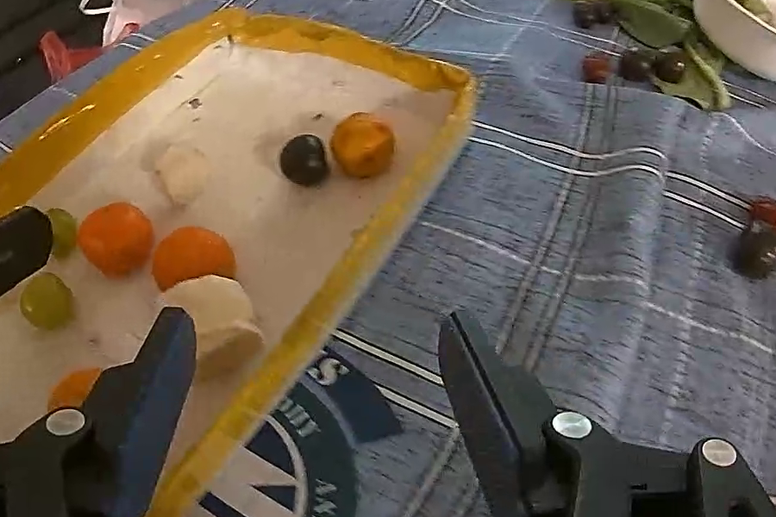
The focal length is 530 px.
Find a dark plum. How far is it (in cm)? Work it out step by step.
Location: (303, 159)
Edge pixels: (298, 135), (308, 186)
Size in the image = sqrt((308 - 298)**2 + (186 - 135)**2) = 52 px
True size ~ 2.6 cm
Depth = focal length * true size / size in the image = 530 * 2.6 / 52 = 26.5 cm
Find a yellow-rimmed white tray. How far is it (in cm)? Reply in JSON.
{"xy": [392, 215], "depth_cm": 21.1}
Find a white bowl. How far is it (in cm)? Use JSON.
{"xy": [754, 17], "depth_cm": 25.4}
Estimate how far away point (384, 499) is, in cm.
15.5
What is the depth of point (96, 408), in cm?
7.7
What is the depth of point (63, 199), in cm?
28.2
